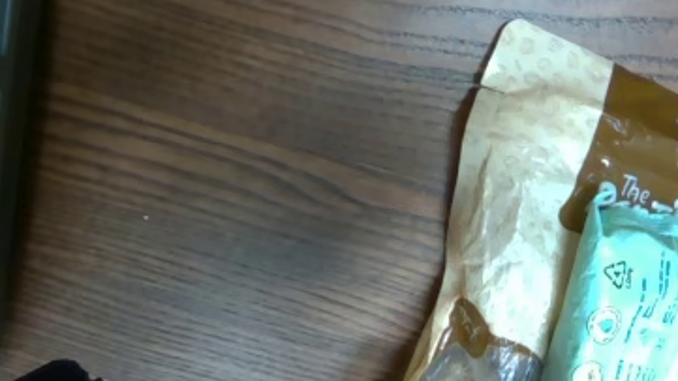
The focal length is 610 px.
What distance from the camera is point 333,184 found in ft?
0.775

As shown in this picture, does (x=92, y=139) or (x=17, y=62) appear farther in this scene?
(x=92, y=139)

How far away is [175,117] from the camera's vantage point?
0.762ft

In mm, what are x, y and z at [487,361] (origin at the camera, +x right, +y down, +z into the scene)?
(53, 61, 216)

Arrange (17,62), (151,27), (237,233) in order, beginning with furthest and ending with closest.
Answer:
(237,233) > (151,27) > (17,62)

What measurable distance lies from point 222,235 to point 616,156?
0.496 ft

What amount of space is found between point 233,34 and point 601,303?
0.158 meters

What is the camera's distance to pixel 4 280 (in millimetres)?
247

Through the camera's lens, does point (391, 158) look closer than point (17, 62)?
No

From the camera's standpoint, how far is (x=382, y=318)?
0.251 m

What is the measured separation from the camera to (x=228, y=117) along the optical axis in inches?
9.10

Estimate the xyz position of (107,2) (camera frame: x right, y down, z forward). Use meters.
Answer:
(-0.082, -0.067, 0.222)

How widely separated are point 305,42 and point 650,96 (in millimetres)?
128

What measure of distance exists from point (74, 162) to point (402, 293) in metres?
0.137

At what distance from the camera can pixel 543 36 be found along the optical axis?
21.4 centimetres

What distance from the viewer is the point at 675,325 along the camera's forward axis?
200 millimetres

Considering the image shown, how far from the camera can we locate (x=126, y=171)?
239 millimetres

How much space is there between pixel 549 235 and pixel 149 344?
16.8 cm

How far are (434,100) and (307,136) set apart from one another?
1.95 inches

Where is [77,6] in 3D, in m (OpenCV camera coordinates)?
(-0.092, -0.066, 0.223)

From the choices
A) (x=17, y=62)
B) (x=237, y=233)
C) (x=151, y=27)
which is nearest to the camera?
(x=17, y=62)

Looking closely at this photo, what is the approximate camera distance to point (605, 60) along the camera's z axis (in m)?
0.216
